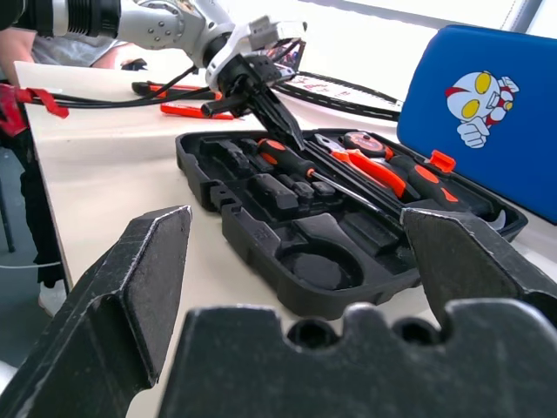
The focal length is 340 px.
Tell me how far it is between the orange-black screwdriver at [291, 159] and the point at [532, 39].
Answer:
0.298 m
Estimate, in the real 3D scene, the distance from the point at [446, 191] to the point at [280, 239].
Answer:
0.192 m
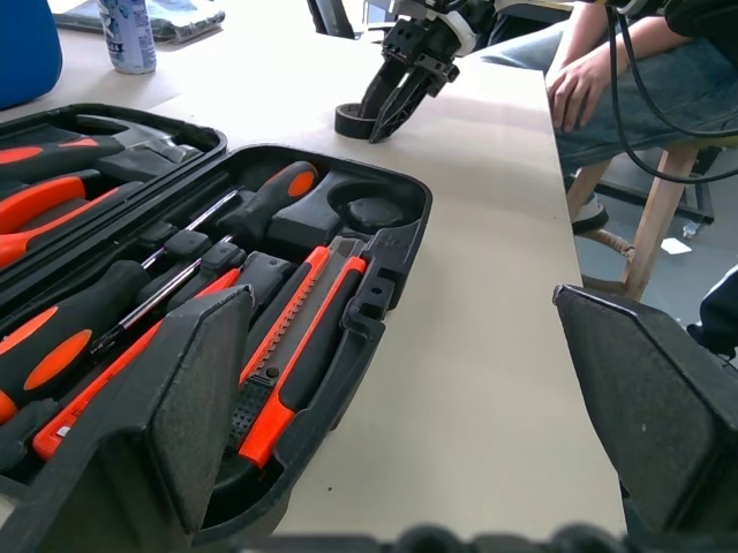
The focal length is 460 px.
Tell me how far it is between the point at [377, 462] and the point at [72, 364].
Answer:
0.124 m
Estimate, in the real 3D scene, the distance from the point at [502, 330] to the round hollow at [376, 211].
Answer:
0.105 m
